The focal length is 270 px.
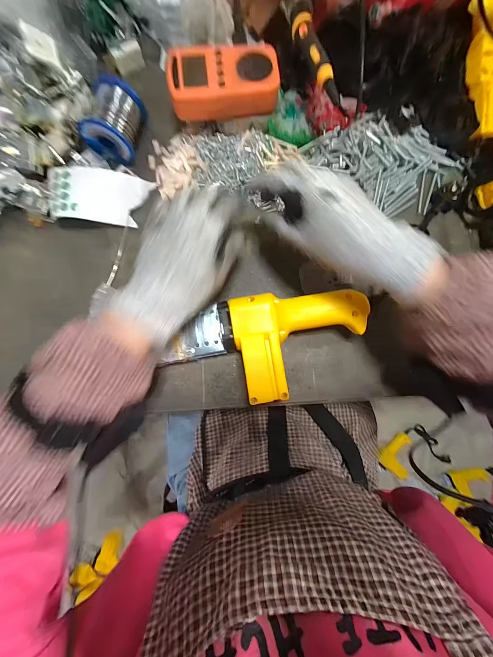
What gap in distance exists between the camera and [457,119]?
1.178 ft

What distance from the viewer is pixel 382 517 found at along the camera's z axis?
0.876ft

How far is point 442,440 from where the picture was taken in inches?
40.70

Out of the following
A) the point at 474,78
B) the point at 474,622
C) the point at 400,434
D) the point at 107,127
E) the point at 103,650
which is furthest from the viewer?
the point at 400,434

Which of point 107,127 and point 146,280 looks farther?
point 107,127

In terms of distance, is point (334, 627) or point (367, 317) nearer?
point (334, 627)

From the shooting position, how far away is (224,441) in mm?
471

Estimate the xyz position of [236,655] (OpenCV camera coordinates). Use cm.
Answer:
(-0.6, 21.6, 18.0)

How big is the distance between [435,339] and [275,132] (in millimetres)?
315

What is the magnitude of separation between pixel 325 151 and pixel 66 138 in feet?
1.070

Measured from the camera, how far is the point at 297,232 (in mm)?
248

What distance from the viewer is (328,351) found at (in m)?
0.344

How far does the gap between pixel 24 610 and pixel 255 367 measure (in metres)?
0.241

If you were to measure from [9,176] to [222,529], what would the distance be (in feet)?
1.487

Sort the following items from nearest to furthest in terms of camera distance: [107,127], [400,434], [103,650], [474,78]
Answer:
[103,650], [107,127], [474,78], [400,434]

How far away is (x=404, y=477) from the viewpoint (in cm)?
99.3

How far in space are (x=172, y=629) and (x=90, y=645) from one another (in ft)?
0.277

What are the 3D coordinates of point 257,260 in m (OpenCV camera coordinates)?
(0.015, -0.090, 0.356)

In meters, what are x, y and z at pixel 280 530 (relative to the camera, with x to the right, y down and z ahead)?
(0.030, 0.184, 0.247)

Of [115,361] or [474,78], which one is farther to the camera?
[474,78]

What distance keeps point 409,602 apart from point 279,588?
0.298 ft

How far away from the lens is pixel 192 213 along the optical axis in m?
0.246

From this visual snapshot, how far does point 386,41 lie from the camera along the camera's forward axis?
1.109 ft
